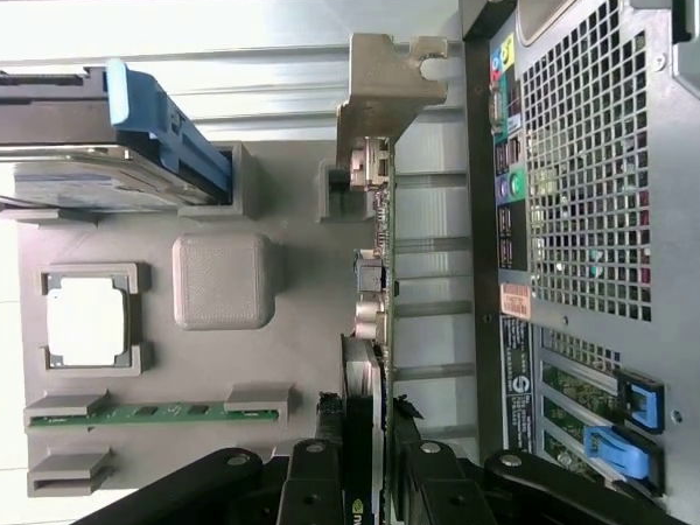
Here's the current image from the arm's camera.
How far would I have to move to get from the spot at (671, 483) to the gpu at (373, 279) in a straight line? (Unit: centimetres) 11.1
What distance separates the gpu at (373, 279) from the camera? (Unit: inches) 5.7
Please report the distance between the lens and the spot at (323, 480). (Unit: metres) 0.088
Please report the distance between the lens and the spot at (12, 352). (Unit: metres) 0.274
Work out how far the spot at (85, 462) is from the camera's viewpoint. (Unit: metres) 0.256
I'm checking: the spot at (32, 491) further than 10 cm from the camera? yes
